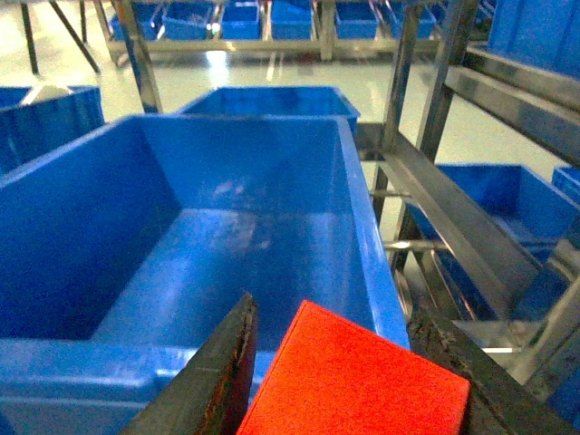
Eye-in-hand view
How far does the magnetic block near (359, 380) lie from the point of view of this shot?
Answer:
2.7 inches
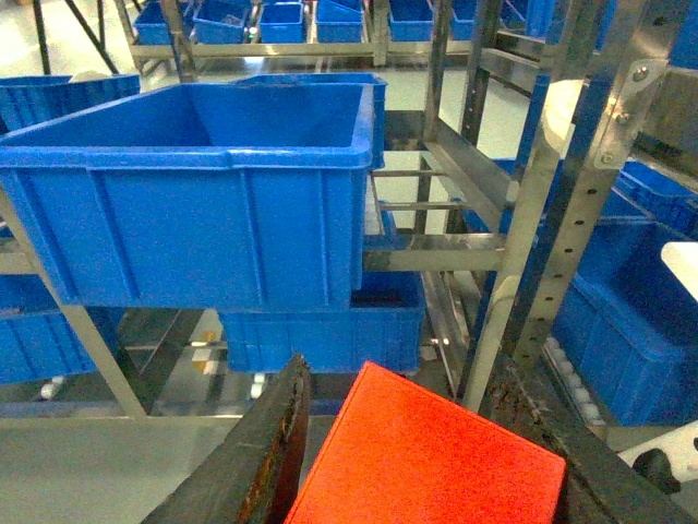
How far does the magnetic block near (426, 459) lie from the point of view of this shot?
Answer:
2.6 inches
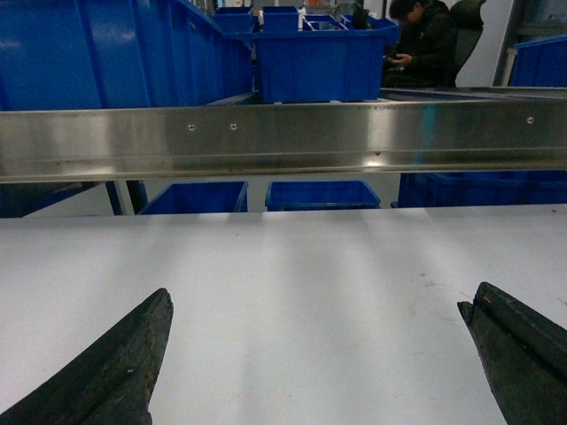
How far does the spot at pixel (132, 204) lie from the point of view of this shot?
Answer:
51.9 inches
